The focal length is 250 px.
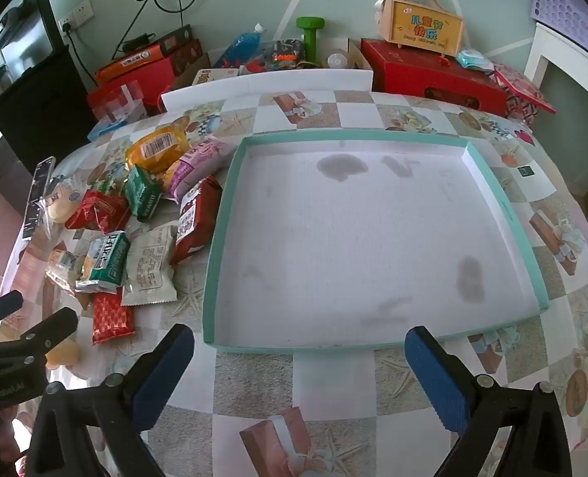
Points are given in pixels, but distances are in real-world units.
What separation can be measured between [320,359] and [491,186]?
0.855 ft

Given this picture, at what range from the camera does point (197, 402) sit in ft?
0.511

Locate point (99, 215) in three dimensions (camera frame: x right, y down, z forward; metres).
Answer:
(-0.221, -0.030, 0.227)

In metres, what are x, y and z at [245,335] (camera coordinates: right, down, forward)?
(-0.038, 0.074, 0.184)

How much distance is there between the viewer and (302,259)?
0.706 feet

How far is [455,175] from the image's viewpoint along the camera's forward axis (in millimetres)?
257

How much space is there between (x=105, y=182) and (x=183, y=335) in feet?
1.039

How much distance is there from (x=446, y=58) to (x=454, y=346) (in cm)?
67.8

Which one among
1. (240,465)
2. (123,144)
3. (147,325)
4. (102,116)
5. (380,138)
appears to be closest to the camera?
(240,465)

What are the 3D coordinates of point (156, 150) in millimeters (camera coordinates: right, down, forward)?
(-177, -116, 280)

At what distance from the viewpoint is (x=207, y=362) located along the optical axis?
6.87 inches

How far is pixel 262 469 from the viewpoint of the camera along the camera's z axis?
4.92 inches

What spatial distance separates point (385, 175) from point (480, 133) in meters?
0.228

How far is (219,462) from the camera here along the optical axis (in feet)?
0.420

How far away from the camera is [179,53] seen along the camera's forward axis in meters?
0.457

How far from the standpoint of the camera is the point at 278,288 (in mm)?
203

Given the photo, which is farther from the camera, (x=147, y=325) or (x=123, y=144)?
(x=123, y=144)

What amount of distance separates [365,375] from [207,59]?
2.651 ft

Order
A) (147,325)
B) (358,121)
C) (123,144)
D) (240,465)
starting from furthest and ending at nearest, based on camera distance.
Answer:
(123,144)
(358,121)
(147,325)
(240,465)

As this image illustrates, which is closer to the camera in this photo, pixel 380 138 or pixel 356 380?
pixel 356 380

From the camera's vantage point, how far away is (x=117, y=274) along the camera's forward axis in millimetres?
197

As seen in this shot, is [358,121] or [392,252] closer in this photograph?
[392,252]

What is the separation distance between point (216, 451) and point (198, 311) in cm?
11.9
